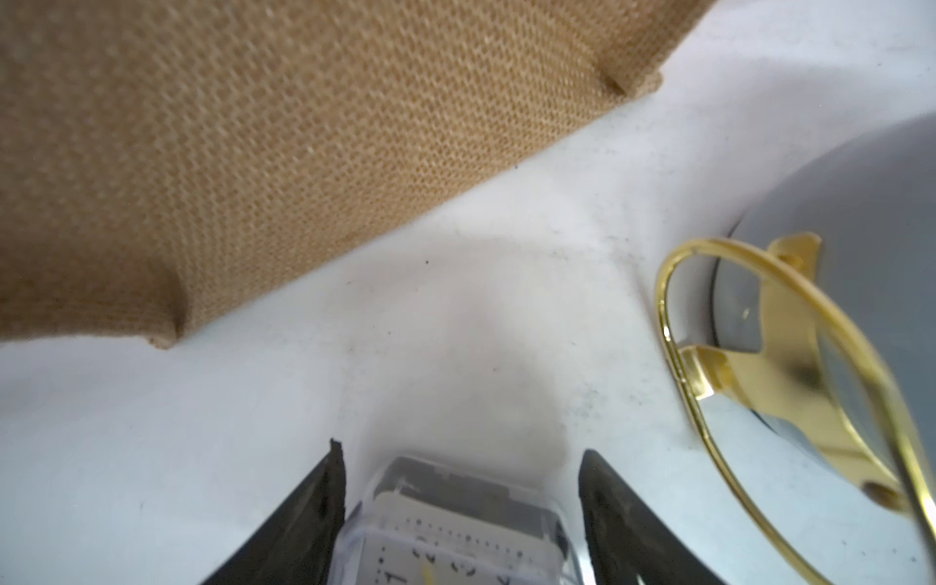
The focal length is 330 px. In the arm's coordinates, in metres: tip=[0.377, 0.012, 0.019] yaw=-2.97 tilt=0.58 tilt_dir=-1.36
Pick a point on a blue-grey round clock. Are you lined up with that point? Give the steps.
Blue-grey round clock: at (835, 254)
Where the gripper would land: (464, 470)
Offset right in the image ≈ 0.076 m
Offset up in the image ≈ 0.052 m
Image right, in the arm's axes = (cos(yaw), sin(yaw)) = (cos(-2.97), sin(-2.97)) = (-0.985, -0.171)
Image up, in the arm's axes = (-sin(yaw), cos(yaw)) = (0.171, -0.985)
Move = offset right × image right + offset up × image up = 0.076 × (-0.985, -0.171) + 0.052 × (0.171, -0.985) = (-0.066, -0.064) m
Goal = tip + move = (0.377, 0.012) + (-0.066, -0.064) = (0.311, -0.052) m
Distance to move = √((-0.066)² + (-0.064)²) = 0.092 m
Lined up (within 0.02 m)? 0.092 ≥ 0.02, so no
